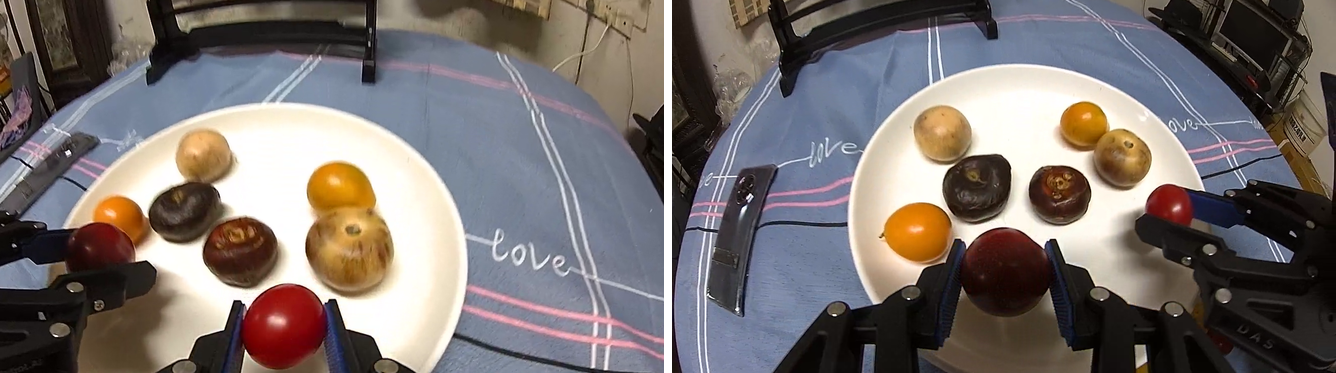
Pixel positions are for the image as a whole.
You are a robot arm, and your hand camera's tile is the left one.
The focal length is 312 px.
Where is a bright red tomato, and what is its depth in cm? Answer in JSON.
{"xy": [284, 325], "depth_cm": 10.0}
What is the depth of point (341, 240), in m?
0.148
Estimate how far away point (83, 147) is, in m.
0.309
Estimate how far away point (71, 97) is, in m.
1.324
